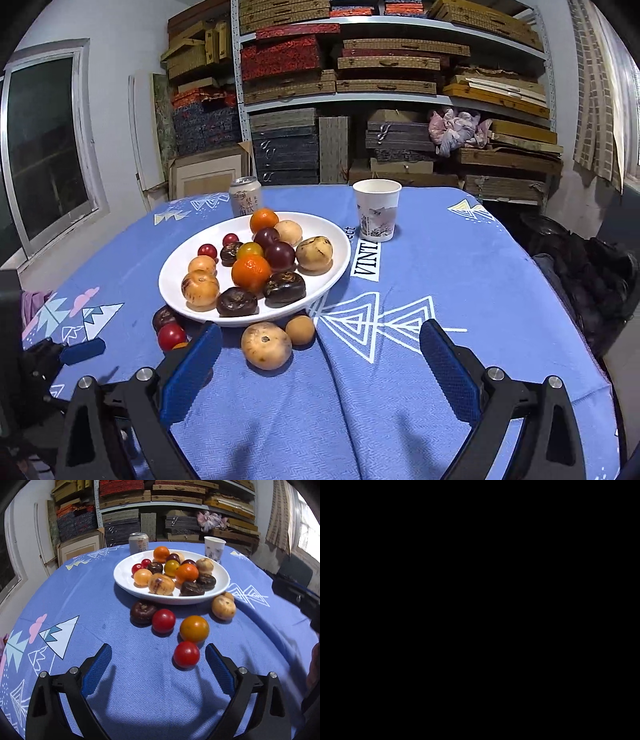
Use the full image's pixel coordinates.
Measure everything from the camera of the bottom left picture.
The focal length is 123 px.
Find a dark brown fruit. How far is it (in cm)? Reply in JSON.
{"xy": [142, 611], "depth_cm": 17.5}
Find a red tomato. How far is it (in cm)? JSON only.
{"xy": [163, 620], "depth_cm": 15.4}
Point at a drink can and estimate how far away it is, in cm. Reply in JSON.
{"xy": [138, 543], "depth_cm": 33.4}
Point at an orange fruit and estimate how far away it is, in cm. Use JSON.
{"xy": [193, 628], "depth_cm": 13.9}
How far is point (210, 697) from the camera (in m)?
0.103
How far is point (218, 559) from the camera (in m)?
0.344
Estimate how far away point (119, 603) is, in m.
0.221
